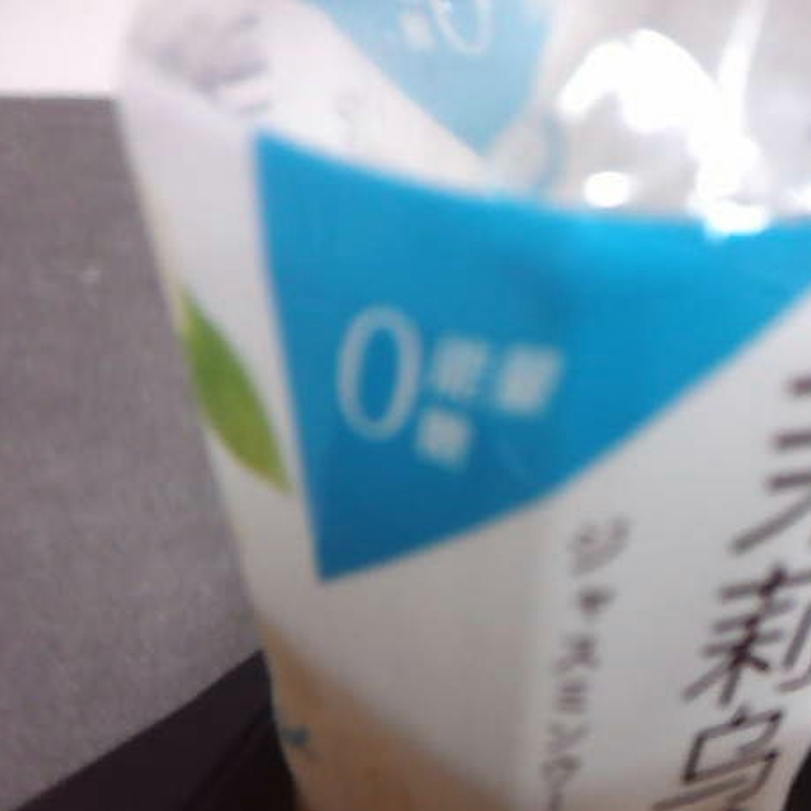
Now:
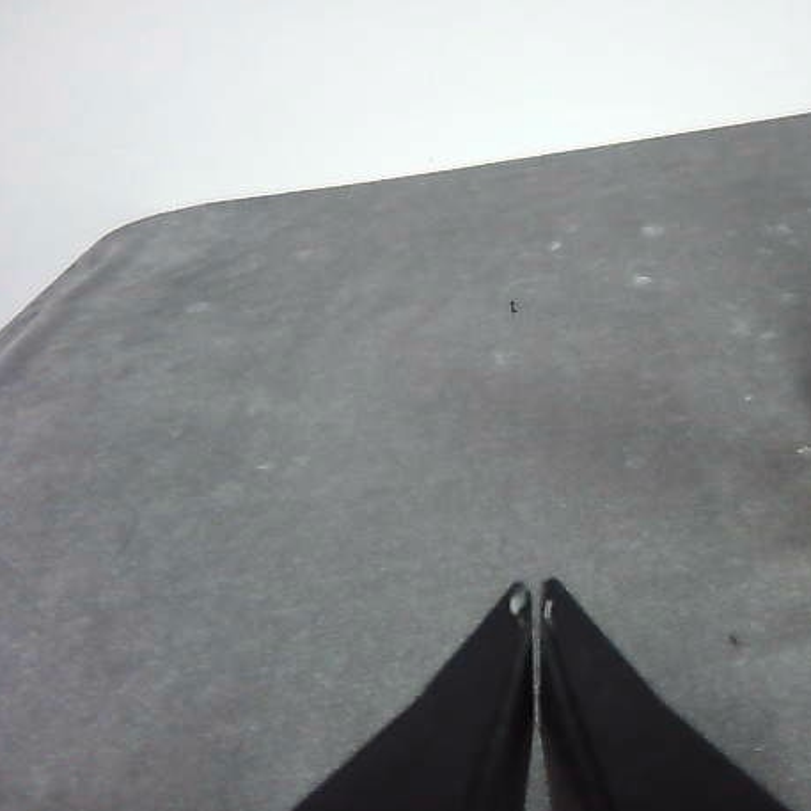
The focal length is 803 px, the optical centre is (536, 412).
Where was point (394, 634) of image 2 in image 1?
out of view
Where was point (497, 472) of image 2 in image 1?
out of view
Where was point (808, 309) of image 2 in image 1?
hidden
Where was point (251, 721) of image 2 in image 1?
out of view
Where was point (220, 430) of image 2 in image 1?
out of view
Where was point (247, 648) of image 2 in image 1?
out of view
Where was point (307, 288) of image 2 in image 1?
out of view
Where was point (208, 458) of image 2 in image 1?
out of view
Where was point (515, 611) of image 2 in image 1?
on the gripper
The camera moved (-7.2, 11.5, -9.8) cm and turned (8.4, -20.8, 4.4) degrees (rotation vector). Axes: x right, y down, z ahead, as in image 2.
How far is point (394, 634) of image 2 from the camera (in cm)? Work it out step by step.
Match in image 1: out of view, so can't triangulate
Estimated depth ≈ 27.1 cm
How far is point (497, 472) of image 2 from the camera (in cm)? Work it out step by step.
Match in image 1: out of view, so can't triangulate
Estimated depth ≈ 33.4 cm
